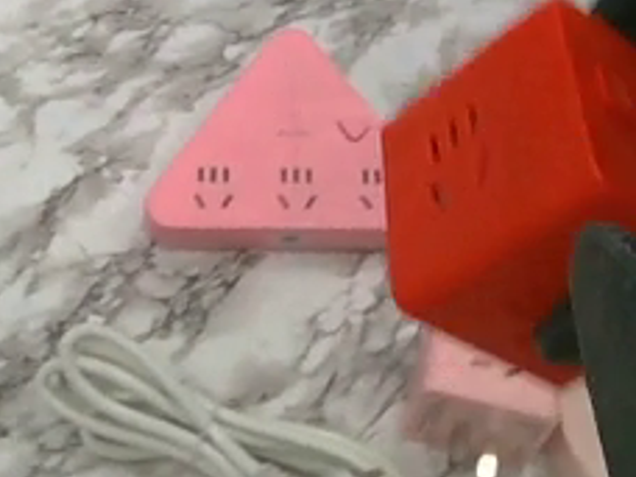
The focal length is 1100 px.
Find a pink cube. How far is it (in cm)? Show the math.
Position in the image: (472, 405)
Endpoints: (414, 379), (543, 440)
Span in the image = √((543 - 414)² + (440 - 379)²) = 143 px
Real span ≈ 6.5 cm
Distance = focal length · real span / span in the image = 1100 · 6.5 / 143 = 50.0 cm
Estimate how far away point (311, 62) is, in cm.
58.7
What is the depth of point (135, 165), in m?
0.594
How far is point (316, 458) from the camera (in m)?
0.493
